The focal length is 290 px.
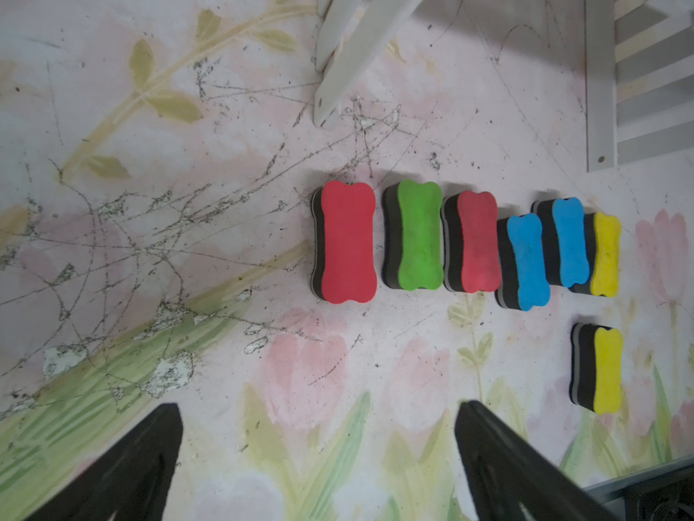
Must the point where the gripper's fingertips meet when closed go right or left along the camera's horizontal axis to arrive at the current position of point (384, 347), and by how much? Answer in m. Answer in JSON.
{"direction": "right", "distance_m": 0.035}

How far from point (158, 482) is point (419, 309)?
7.33 inches

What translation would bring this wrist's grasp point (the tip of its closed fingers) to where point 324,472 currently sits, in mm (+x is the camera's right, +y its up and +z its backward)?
(-6, -83, -101)

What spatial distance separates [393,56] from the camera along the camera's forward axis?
0.730ft

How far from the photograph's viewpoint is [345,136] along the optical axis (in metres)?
0.21

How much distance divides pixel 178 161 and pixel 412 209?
0.15 meters

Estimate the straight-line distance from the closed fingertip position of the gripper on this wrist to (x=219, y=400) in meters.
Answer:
0.10

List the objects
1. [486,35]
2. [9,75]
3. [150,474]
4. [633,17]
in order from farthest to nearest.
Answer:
[633,17] > [486,35] > [9,75] > [150,474]

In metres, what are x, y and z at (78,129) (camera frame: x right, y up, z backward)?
(-0.144, 0.065, -0.141)

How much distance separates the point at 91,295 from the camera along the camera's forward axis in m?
0.14

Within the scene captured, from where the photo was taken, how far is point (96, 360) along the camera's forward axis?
144 mm

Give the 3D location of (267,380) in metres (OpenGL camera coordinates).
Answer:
(-0.051, -0.070, -0.181)

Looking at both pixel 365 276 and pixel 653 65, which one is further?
pixel 653 65

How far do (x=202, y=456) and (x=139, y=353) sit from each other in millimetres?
68

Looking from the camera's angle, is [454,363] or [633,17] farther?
[633,17]

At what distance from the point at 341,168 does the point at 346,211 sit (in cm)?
3.8

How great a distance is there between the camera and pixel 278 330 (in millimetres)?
185

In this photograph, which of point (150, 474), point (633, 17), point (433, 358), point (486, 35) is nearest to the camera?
point (150, 474)

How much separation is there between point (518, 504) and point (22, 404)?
0.21 m

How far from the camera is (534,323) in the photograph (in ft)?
0.92

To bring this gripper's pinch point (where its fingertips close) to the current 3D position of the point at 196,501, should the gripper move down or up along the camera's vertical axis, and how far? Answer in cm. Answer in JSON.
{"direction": "down", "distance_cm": 8.2}

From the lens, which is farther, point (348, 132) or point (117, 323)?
point (348, 132)

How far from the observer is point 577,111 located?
31.1 cm

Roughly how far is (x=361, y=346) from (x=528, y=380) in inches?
6.60

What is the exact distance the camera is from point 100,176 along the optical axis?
0.14 metres

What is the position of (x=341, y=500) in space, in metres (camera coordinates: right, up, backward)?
(-0.005, -0.152, -0.201)

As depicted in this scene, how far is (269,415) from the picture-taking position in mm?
182
